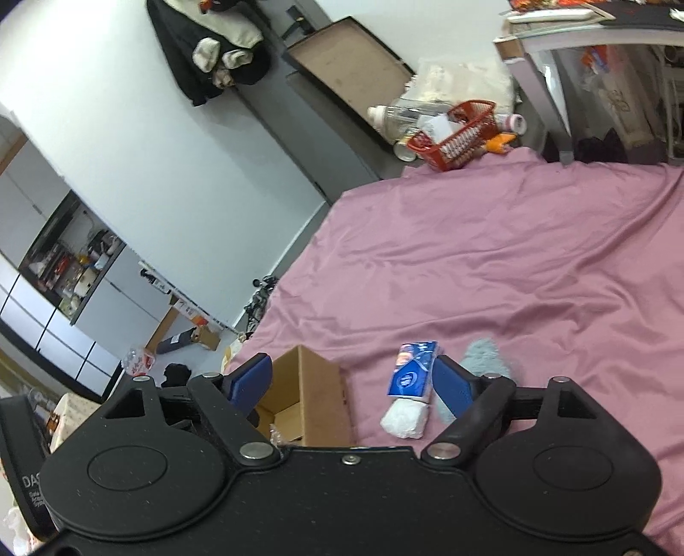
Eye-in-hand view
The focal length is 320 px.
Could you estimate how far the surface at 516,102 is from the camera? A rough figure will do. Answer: 26 in
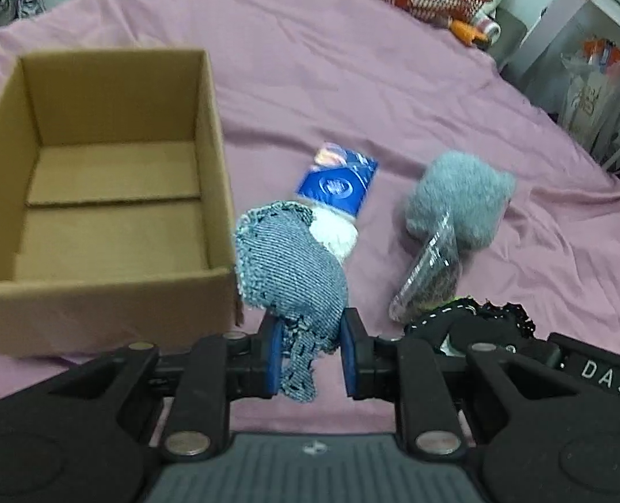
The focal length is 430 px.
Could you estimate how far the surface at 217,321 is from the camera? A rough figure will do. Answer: 8 in
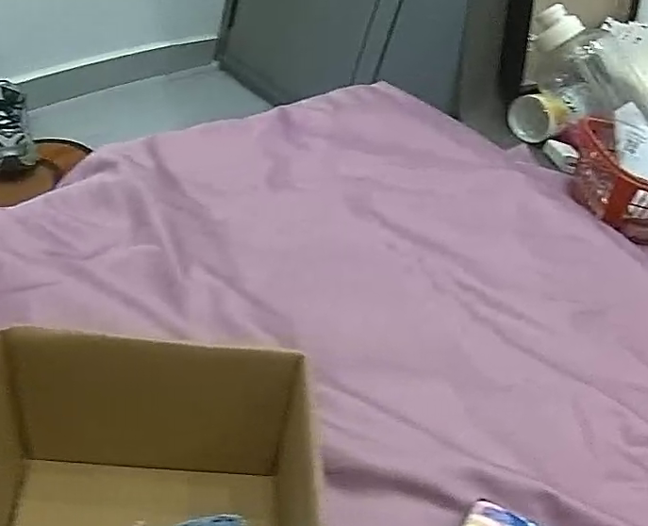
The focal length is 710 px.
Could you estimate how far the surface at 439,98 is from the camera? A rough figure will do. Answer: 52 in
